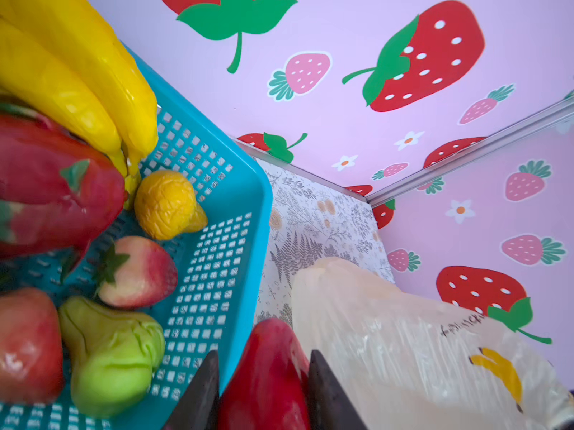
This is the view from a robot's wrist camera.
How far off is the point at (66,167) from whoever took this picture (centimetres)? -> Somewhere near 13.9 centimetres.
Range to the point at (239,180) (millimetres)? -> Its depth is about 266 millimetres.
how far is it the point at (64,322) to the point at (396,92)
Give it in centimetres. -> Approximately 54.4 centimetres.
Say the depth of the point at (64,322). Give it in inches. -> Around 6.4 inches.
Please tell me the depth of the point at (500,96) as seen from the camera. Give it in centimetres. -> Roughly 53.5 centimetres.
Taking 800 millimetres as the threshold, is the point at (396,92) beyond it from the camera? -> no
